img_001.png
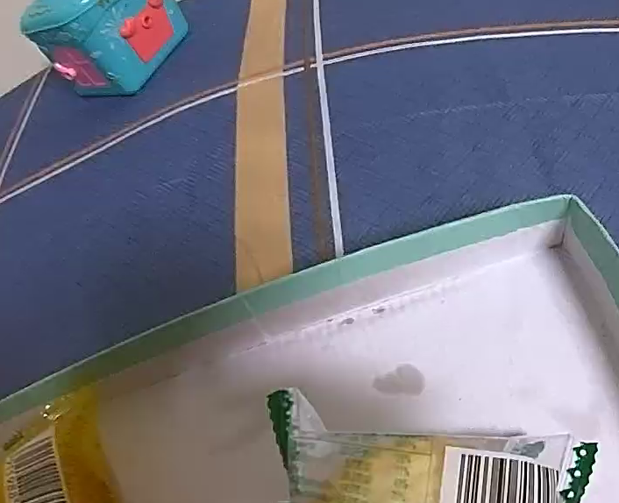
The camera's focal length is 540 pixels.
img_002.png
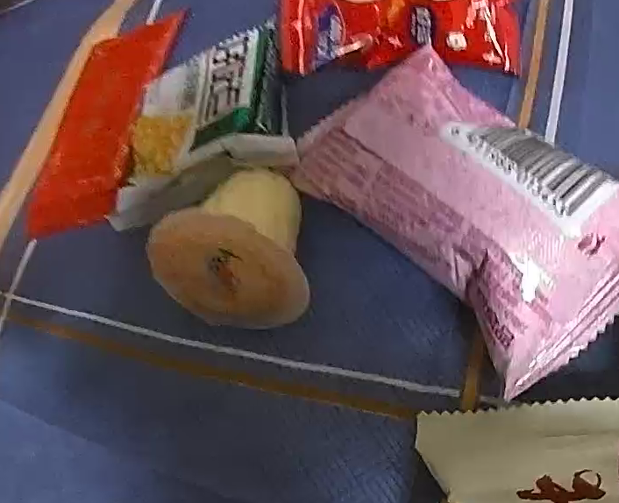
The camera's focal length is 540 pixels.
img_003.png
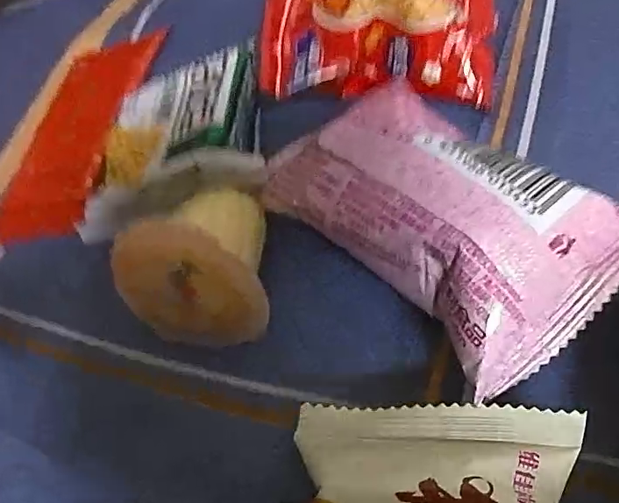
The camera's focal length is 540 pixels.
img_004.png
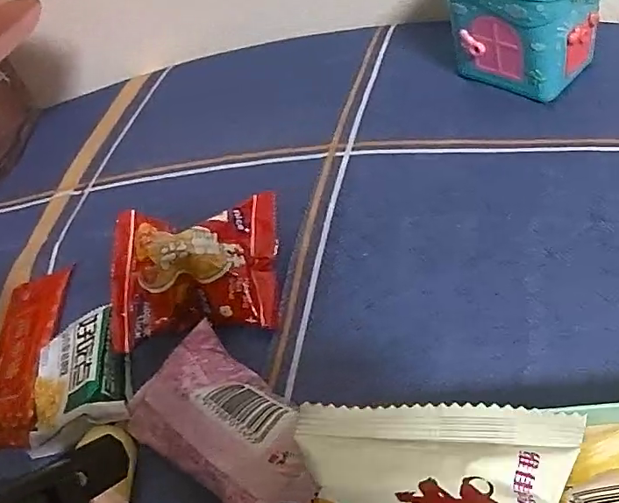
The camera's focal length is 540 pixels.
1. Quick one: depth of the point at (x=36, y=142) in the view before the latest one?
about 22 cm
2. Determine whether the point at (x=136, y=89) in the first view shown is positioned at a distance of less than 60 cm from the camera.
yes
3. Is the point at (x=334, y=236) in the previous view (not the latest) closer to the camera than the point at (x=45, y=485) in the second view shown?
yes
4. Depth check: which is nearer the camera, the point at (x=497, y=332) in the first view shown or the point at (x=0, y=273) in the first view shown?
the point at (x=497, y=332) in the first view shown
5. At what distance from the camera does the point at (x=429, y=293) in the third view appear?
about 12 cm
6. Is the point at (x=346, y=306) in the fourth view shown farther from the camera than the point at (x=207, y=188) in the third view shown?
yes
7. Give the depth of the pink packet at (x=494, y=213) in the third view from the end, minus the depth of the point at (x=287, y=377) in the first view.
-8 cm
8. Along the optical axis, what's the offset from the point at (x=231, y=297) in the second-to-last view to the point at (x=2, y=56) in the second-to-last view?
about 17 cm
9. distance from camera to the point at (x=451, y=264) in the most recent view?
about 24 cm
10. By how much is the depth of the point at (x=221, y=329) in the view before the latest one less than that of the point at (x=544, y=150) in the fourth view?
12 cm
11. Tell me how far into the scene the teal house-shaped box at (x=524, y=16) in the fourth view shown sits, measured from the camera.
about 25 cm
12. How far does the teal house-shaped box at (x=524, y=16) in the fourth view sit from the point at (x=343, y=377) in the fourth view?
about 21 cm
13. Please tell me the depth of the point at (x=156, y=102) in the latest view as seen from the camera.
about 43 cm
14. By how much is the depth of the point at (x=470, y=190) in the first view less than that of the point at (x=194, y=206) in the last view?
11 cm
